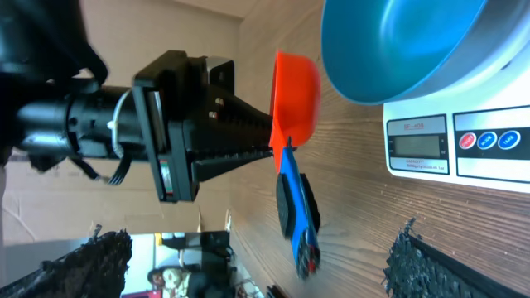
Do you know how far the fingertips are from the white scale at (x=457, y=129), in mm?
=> 224 millimeters
